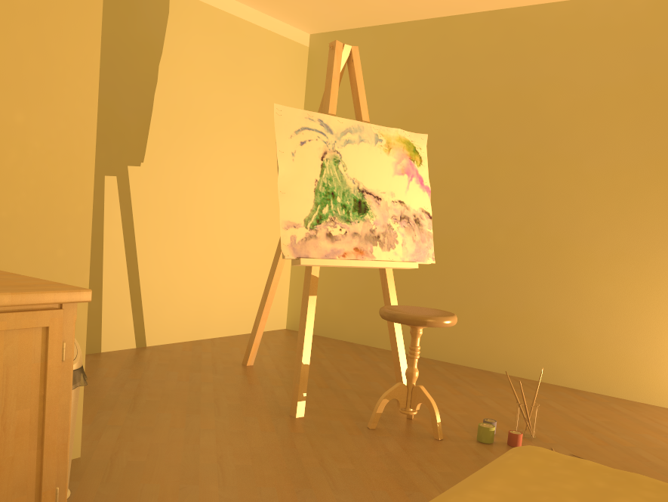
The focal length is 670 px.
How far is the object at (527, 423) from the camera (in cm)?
311.6
